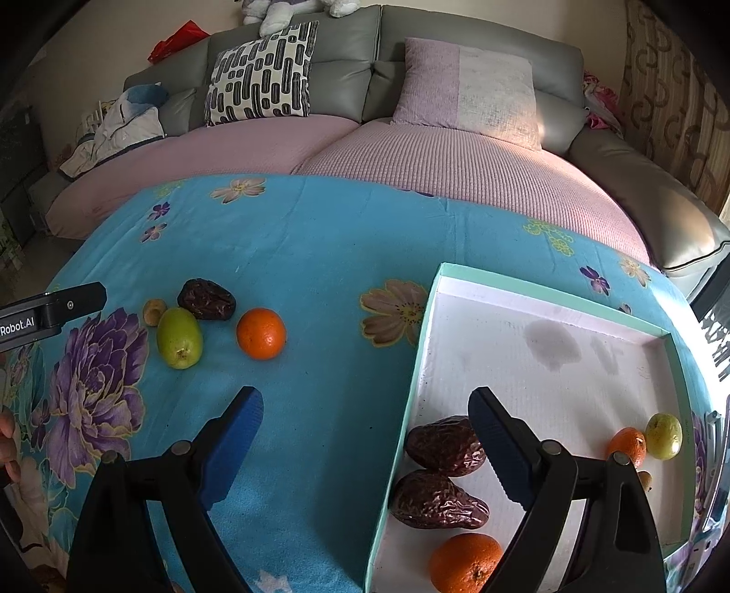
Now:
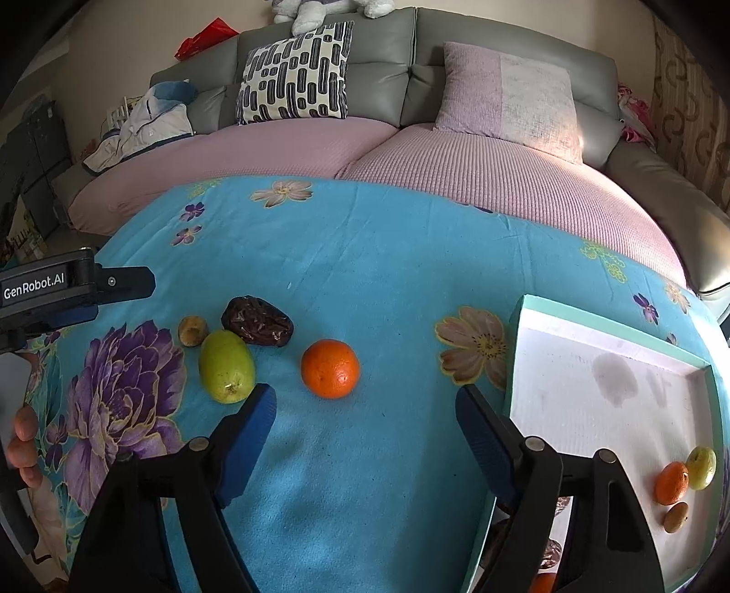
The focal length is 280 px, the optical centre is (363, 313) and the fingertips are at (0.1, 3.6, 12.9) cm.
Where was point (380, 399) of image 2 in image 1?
[304, 360]
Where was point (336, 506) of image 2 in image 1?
[263, 453]
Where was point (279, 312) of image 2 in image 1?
[224, 290]
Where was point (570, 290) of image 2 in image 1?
[505, 262]
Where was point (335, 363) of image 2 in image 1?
[262, 325]
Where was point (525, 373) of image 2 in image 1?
[445, 337]
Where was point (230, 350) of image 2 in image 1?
[180, 321]
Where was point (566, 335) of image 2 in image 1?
[492, 302]
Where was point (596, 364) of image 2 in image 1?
[528, 329]
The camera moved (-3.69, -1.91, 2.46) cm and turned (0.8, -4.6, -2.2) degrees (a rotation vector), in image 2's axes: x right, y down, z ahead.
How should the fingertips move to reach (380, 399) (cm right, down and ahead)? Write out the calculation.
Match in image 1: (304, 360)
Lens distortion: small
Without the rotation = (304, 360) rotated by (-0.8, 4.6, 2.2) degrees = (325, 362)
Parallax in x = 325 - 380 = -55 px
Pixels from centre = 325 - 363 = -38 px
Depth = (focal length × move right - pixels from centre × move ahead) / parallax = (280 × (-3.69) - (-38) × 2.46) / (-55) = (-1033.2 - (-93.48)) / (-55) = -939.72 / (-55) = 17.1 cm
Right of the camera ≈ 1.0 cm
Down from the camera ≈ 5.4 cm
From the fingertips = (right, down, depth) - fingertips = (1.0, 5.4, 17.1) - (0.1, 3.6, 12.9) = (0.9, 1.8, 4.2) cm
Between the fingers? no
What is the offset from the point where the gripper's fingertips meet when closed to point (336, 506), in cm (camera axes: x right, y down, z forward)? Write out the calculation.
Match in image 1: (263, 453)
Lens distortion: too large to triangulate
Depth ≈ 12.4 cm
Right of the camera ≈ -1.5 cm
Down from the camera ≈ 10.3 cm
From the fingertips = (right, down, depth) - fingertips = (-1.5, 10.3, 12.4) - (0.1, 3.6, 12.9) = (-1.6, 6.7, -0.5) cm
Between the fingers? no
